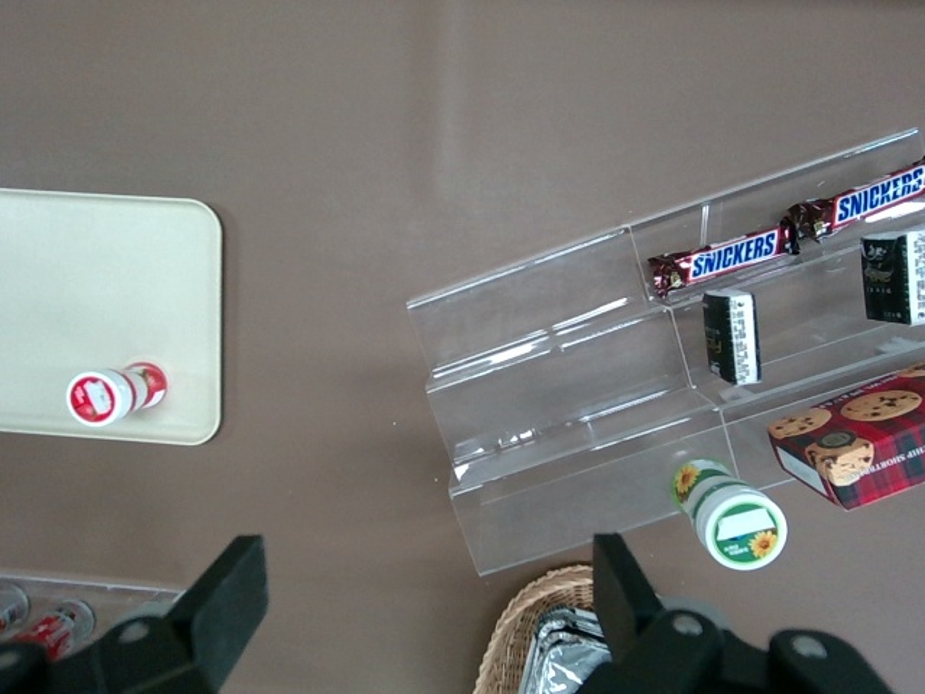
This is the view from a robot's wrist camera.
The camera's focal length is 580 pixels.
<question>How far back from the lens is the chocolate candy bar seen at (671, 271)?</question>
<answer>501 mm.</answer>
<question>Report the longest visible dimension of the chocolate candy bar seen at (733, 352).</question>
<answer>74 mm.</answer>
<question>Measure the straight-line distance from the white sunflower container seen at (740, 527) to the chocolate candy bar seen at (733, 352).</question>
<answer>154 mm.</answer>
